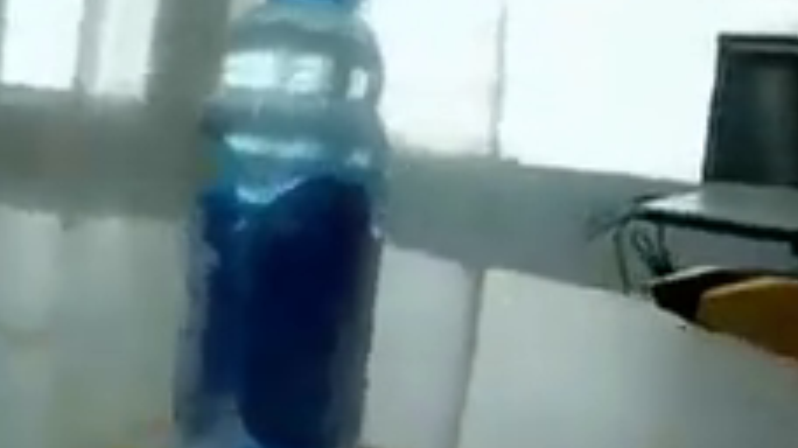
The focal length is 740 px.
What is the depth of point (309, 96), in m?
0.24
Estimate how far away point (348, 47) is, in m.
0.25
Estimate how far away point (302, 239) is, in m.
0.24
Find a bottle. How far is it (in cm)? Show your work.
Location: (285, 267)
Endpoints: (195, 220), (383, 237)
Apparent size = √((383 − 195)² + (237 − 220)²) = 189 px
Real size ≈ 6.5 cm
Depth = focal length × real size / apparent size = 740 × 6.5 / 189 = 25.4 cm
